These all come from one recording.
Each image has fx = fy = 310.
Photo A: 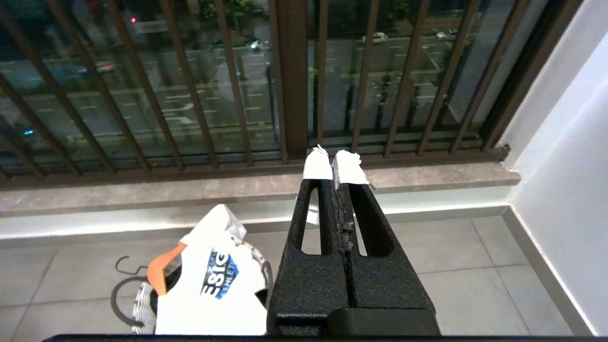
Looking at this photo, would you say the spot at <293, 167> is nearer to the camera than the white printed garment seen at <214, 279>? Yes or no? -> No.
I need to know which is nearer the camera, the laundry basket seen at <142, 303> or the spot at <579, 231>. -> The laundry basket seen at <142, 303>.
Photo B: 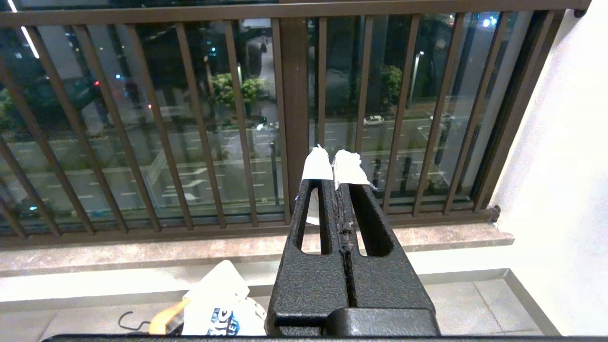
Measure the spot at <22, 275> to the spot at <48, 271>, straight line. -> Around 0.100 m.
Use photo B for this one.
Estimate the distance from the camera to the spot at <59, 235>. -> Around 1.166 m.
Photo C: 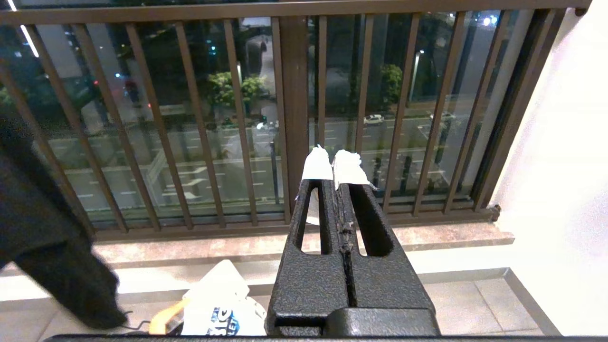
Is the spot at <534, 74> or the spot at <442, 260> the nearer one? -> The spot at <534, 74>.
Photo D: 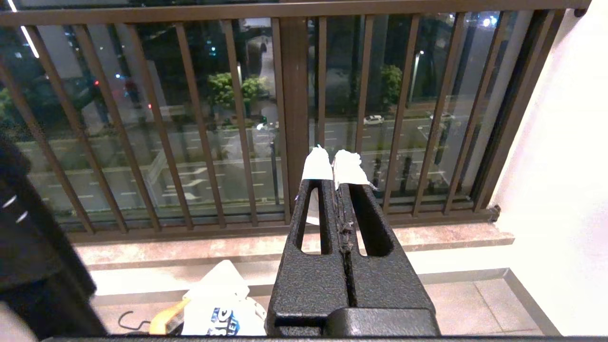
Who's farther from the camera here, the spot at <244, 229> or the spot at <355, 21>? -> The spot at <244, 229>.
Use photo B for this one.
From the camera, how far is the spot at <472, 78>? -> Around 0.975 m.
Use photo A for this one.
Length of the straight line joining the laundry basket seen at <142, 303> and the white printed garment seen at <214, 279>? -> Around 0.203 m.
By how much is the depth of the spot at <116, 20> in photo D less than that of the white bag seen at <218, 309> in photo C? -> 0.133 m.
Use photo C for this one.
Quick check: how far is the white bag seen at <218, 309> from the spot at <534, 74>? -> Around 1.202 m.
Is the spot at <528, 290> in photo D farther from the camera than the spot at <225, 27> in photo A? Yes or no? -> Yes.
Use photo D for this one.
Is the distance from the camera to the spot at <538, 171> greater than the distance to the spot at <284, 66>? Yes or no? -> Yes.
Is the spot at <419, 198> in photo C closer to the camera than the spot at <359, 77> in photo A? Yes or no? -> No.
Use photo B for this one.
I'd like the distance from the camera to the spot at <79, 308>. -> Around 1.273 m.
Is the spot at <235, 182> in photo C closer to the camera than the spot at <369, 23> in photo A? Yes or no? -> No.
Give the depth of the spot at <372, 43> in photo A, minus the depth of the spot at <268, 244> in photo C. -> -0.356 m.
